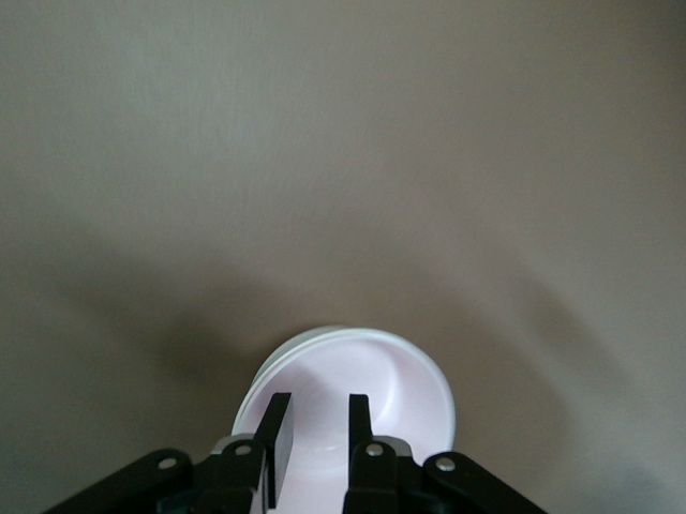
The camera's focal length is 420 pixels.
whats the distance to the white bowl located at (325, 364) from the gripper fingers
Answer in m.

~0.070 metres

